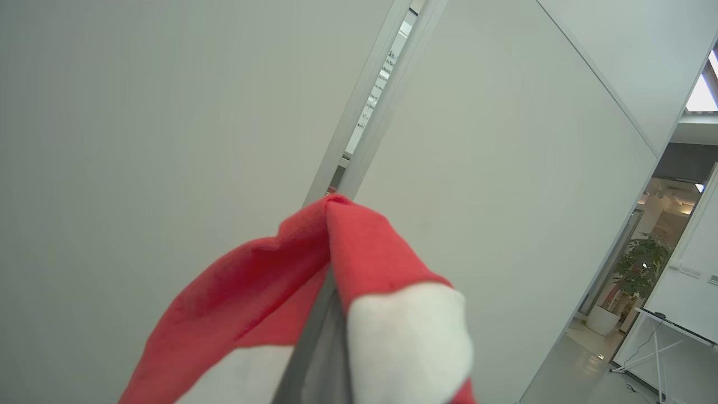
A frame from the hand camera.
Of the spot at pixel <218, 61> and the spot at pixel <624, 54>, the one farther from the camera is the spot at pixel <624, 54>.
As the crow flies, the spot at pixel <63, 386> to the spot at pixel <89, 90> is 20 inches.
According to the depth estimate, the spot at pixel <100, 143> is 15 inches from the camera.
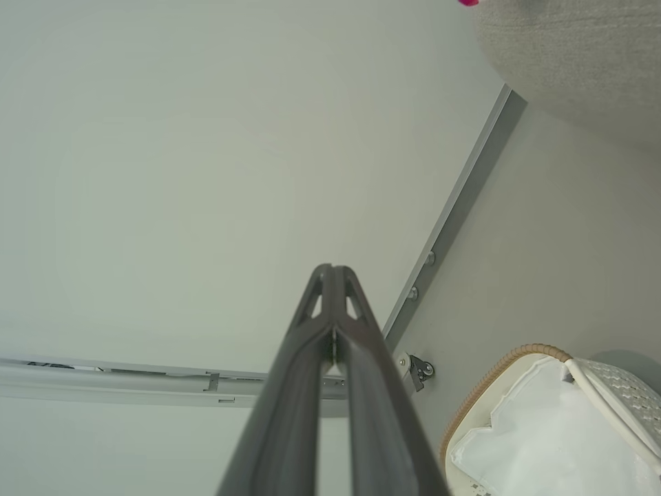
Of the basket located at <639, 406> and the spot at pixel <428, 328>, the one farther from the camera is the spot at pixel <428, 328>.
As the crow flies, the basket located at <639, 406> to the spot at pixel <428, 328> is 21 inches.
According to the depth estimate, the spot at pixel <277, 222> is 27 inches from the camera.
